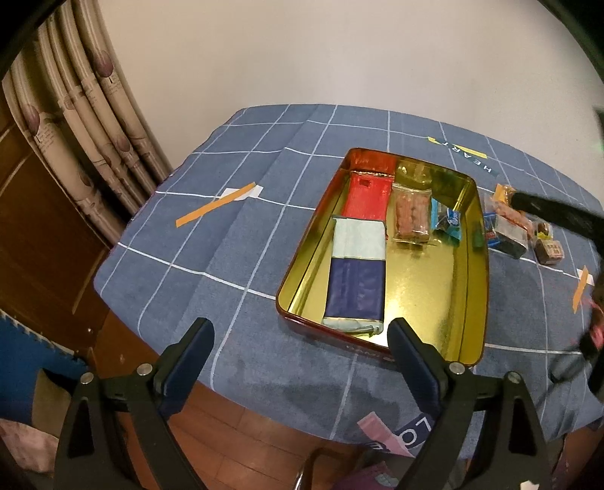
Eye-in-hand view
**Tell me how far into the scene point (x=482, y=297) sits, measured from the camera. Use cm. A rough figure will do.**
Approx. 16 cm.

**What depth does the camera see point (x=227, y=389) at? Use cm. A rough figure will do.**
Approx. 19 cm.

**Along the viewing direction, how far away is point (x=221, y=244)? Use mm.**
Approx. 274 mm.

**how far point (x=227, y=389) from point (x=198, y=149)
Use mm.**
Approx. 477 mm.

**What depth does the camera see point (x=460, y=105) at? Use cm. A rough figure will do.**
Approx. 35 cm.

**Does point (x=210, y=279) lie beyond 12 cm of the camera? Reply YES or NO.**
YES.

